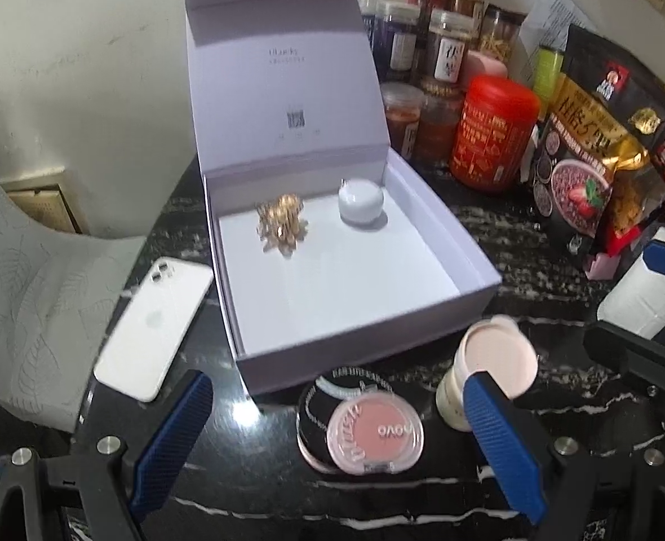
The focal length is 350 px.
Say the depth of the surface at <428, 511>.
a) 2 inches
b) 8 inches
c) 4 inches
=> b
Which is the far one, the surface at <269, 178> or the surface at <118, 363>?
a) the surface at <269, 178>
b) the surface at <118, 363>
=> a
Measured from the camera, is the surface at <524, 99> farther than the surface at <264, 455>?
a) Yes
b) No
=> a
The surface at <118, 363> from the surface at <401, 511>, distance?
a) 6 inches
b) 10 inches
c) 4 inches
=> b
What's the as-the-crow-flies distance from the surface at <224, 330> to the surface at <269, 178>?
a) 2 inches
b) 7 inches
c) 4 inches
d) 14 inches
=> b
